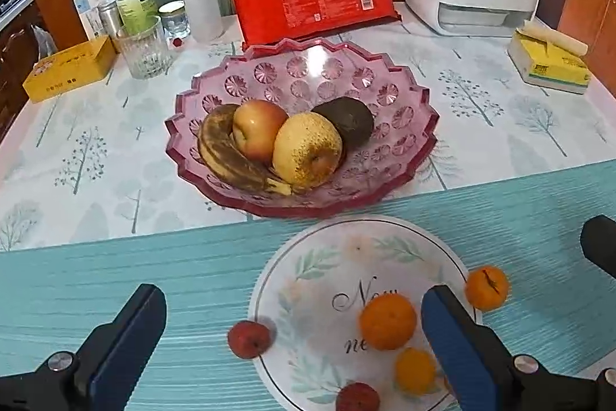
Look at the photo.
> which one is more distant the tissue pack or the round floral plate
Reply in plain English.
The tissue pack, by depth.
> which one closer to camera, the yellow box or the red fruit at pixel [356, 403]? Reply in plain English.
It looks like the red fruit is nearer.
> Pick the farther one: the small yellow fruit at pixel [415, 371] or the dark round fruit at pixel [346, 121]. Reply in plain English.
The dark round fruit is the more distant one.
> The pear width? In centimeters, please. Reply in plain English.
Approximately 7.0 cm.
